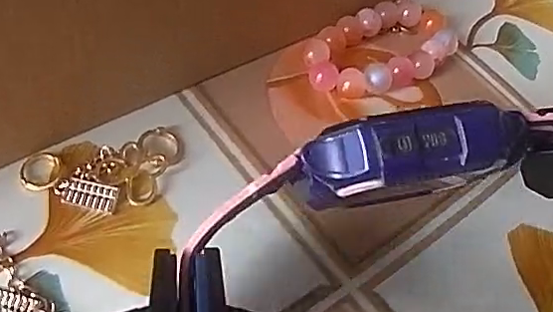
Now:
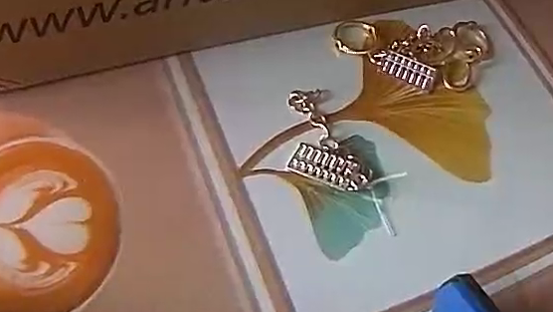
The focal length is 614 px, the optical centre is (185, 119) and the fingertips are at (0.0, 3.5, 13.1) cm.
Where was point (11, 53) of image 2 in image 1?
out of view
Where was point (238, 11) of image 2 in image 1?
out of view
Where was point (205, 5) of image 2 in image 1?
out of view
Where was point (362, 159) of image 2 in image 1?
[45, 294]
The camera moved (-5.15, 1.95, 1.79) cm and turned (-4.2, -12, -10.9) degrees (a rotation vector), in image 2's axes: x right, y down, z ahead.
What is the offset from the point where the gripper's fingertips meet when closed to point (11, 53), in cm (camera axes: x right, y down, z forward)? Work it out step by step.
In image 1: out of view, so can't triangulate
Depth ≈ 14.1 cm
Right of the camera = (x − centre x) × depth ÷ focal length = (11 − 185) × 14.1 ÷ 614 = -4.0 cm
Down from the camera = (y − centre y) × depth ÷ focal length = (53 − 119) × 14.1 ÷ 614 = -1.5 cm
Offset = (right, down, depth) − fingertips = (-4.0, -1.5, 14.1) − (0.0, 3.5, 13.1) = (-4.0, -5.0, 1.0) cm
Would closing now pinch that exact spot? no
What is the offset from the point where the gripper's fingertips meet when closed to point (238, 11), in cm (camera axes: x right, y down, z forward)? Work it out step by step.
In image 1: out of view, so can't triangulate
Depth ≈ 15.3 cm
Right of the camera = (x − centre x) × depth ÷ focal length = (238 − 185) × 15.3 ÷ 614 = 1.3 cm
Down from the camera = (y − centre y) × depth ÷ focal length = (11 − 119) × 15.3 ÷ 614 = -2.7 cm
Offset = (right, down, depth) − fingertips = (1.3, -2.7, 15.3) − (0.0, 3.5, 13.1) = (1.3, -6.2, 2.2) cm
Would closing now pinch that exact spot? no
